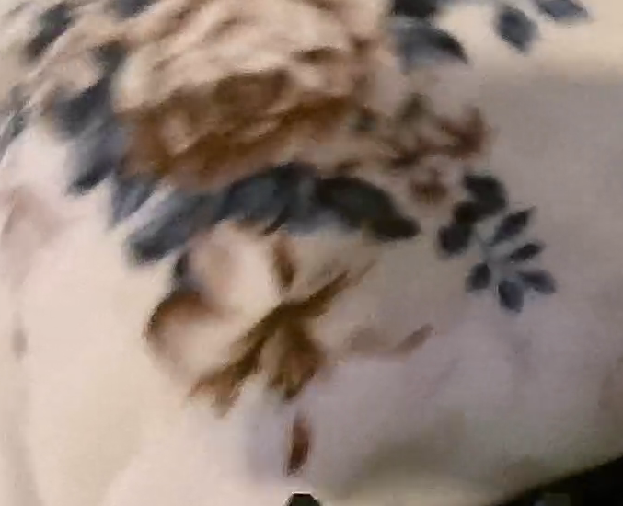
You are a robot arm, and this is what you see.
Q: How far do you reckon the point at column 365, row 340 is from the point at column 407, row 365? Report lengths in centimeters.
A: About 1.3 cm
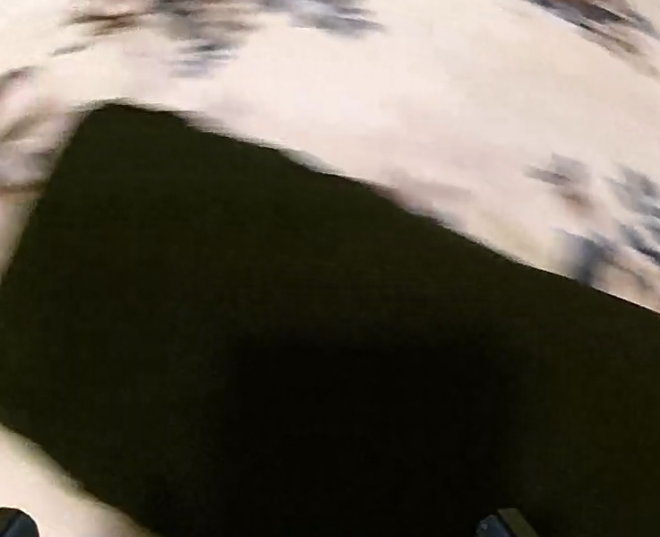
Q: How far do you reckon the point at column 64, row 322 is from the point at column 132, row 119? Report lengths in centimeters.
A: About 10.4 cm
